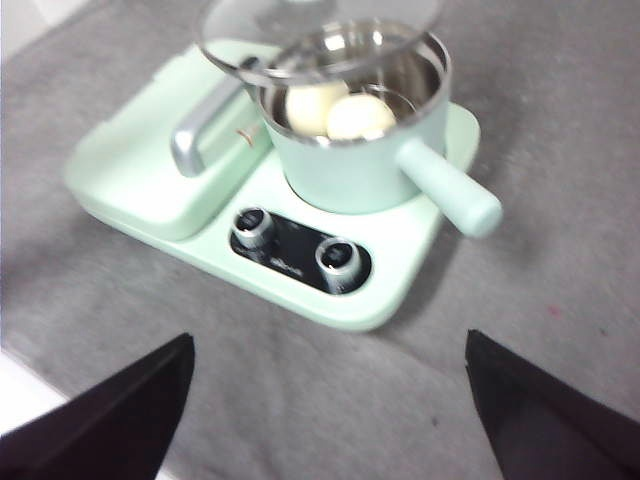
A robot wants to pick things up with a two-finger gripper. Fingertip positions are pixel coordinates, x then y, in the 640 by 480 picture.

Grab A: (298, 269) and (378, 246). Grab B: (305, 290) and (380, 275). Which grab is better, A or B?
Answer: A

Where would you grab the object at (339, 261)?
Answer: [[307, 274], [374, 257]]

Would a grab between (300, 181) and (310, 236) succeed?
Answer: No

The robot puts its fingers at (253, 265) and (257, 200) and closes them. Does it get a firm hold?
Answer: No

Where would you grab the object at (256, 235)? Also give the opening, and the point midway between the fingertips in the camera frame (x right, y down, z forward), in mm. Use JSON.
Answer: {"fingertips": [[235, 208], [279, 255]], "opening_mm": 72, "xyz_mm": [-62, -6, 391]}

